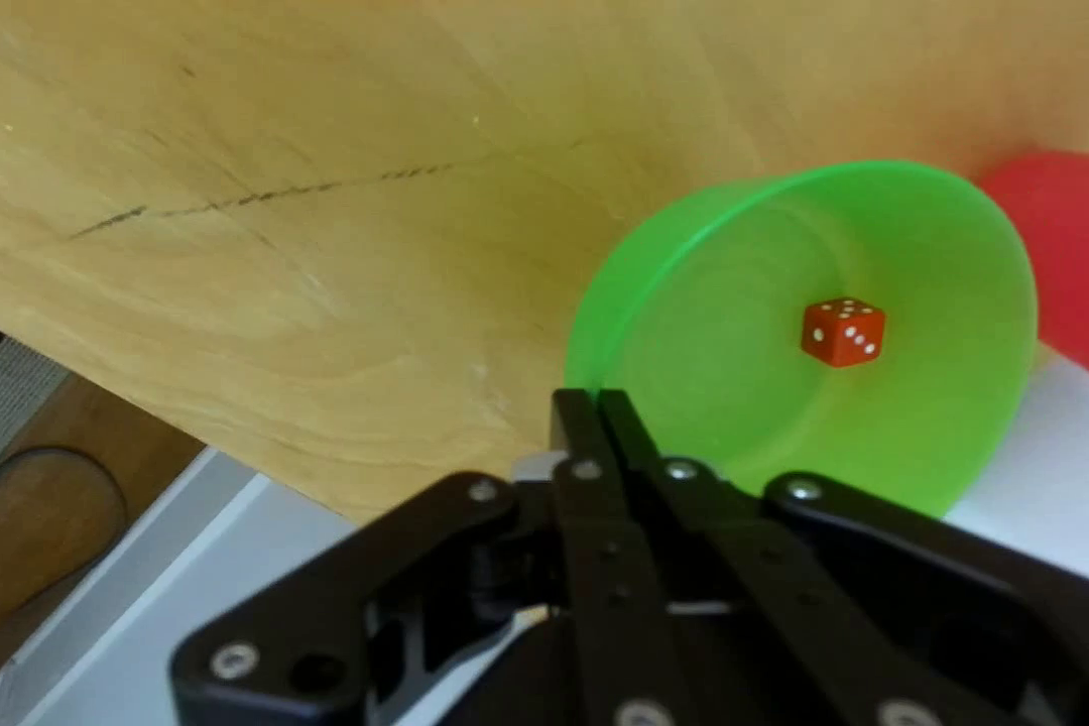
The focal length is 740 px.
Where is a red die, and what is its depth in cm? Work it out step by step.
Pixel: (845, 333)
Endpoints: (839, 367), (846, 298)
Span in the image = √((846 - 839)² + (367 - 298)²) = 69 px
Physical span ≈ 2.1 cm
Distance = focal length × physical span / span in the image = 740 × 2.1 / 69 = 22.5 cm
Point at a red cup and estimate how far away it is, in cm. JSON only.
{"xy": [1047, 242], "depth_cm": 24.3}
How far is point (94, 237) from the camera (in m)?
0.201
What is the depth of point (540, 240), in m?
0.239
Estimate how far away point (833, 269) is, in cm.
22.3
